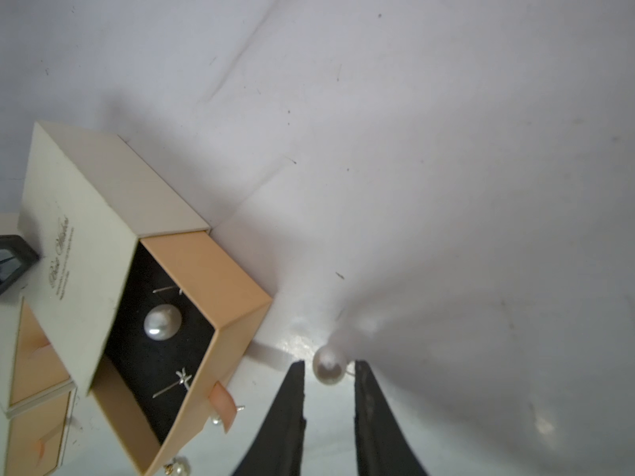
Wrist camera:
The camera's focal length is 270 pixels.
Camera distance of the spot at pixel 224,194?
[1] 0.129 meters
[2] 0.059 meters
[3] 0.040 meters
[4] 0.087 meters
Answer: 1
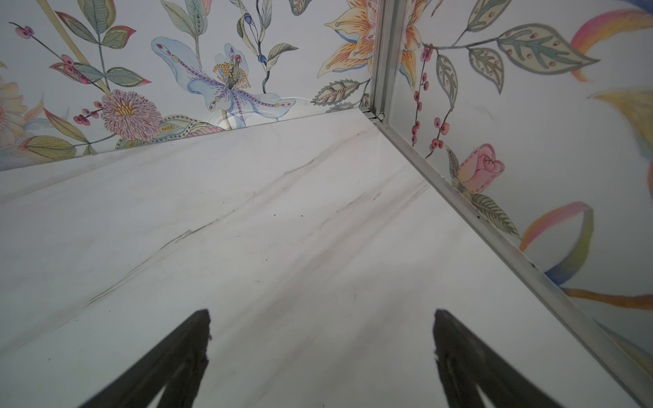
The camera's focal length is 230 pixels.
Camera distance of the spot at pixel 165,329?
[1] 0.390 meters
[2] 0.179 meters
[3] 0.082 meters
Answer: 2
